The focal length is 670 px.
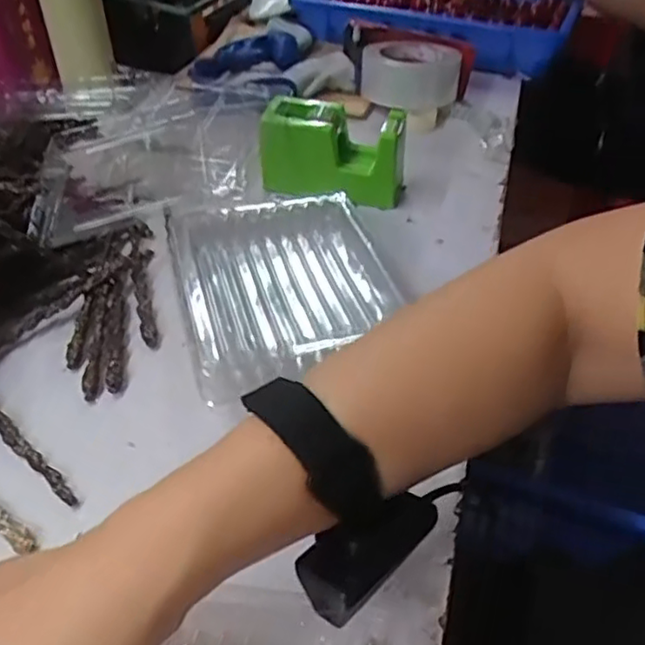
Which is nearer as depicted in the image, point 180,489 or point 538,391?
point 180,489

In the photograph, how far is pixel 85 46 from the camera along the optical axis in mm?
724

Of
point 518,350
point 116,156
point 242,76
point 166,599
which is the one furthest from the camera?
point 242,76

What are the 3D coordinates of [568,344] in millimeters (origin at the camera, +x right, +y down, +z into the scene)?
(107, 10, 289)

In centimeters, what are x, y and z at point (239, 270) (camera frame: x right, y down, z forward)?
(-6.3, -3.9, 50.7)

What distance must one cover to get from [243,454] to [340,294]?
0.747ft

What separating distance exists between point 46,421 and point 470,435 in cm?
28.4

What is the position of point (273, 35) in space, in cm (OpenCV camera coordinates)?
(-6.0, -35.1, 81.3)

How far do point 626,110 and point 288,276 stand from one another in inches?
34.02

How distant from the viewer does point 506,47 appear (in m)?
0.808

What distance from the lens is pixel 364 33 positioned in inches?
29.71

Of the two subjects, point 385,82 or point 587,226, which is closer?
point 587,226

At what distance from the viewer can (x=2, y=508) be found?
0.384 meters

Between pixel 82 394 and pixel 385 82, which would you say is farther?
pixel 385 82

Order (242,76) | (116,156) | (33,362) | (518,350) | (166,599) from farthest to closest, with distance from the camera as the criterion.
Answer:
(242,76)
(116,156)
(33,362)
(518,350)
(166,599)

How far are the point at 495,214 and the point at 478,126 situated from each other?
0.152 meters

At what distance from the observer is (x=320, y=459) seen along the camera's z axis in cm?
26.6

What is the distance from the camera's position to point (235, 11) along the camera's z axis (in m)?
0.924

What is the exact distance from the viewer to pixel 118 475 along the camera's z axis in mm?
407

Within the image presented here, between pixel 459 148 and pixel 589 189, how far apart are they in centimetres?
70.1

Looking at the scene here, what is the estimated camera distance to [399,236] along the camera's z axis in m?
0.584

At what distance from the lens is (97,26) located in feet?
2.345

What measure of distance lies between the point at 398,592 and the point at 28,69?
2.198 feet
